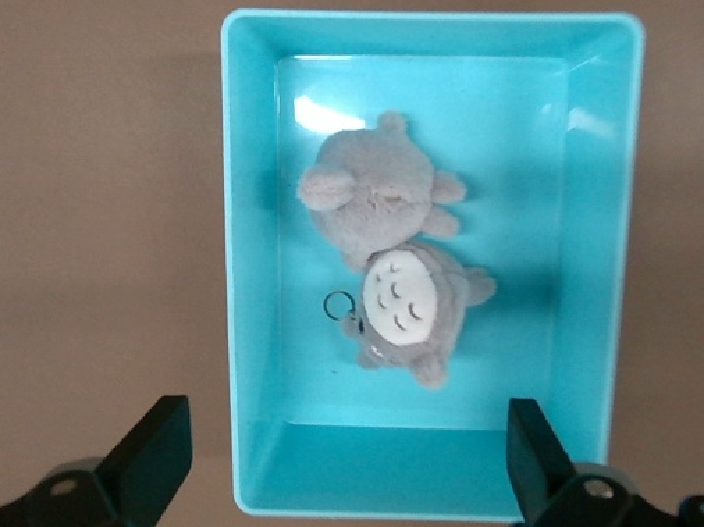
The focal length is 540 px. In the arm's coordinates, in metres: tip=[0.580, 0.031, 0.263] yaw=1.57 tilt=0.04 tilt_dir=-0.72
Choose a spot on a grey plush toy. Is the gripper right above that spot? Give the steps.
Grey plush toy: pixel (416, 292)
Spot straight below the gripper: (375, 279)
Error right in the picture ~ 0.028 m
Error up in the picture ~ -0.006 m
Picture right, in the arm's axes = (cos(yaw), sin(yaw)) = (cos(1.57), sin(1.57)) = (0.001, 1.000)
Picture up, in the arm's axes = (-sin(yaw), cos(yaw)) = (-1.000, 0.001)
Move = error right * picture right + error up * picture up = 0.028 * (0.001, 1.000) + (-0.006) * (-1.000, 0.001) = (0.006, 0.028) m
New position = tip + move = (0.580, 0.031) + (0.006, 0.028) = (0.586, 0.059) m
Distance to move = sqrt(0.006**2 + 0.028**2) = 0.029 m
Lined up (within 0.02 m)? 0.029 >= 0.02, so no
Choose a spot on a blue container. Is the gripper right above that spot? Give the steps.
Blue container: pixel (519, 102)
Spot straight below the gripper: (375, 279)
Error right in the picture ~ 0.110 m
Error up in the picture ~ 0.125 m
Picture right, in the arm's axes = (cos(yaw), sin(yaw)) = (cos(1.57), sin(1.57)) = (0.001, 1.000)
Picture up, in the arm's axes = (-sin(yaw), cos(yaw)) = (-1.000, 0.001)
Move = error right * picture right + error up * picture up = 0.110 * (0.001, 1.000) + 0.125 * (-1.000, 0.001) = (-0.125, 0.110) m
New position = tip + move = (0.580, 0.031) + (-0.125, 0.110) = (0.455, 0.141) m
Distance to move = sqrt((-0.125)**2 + 0.110**2) = 0.167 m
Lined up (within 0.02 m)? 0.167 >= 0.02, so no
